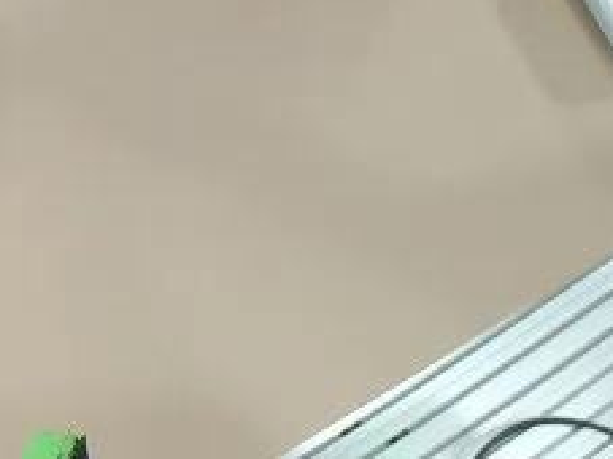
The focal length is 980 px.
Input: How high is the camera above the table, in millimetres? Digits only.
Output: 662
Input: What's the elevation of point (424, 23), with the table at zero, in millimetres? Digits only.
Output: 0
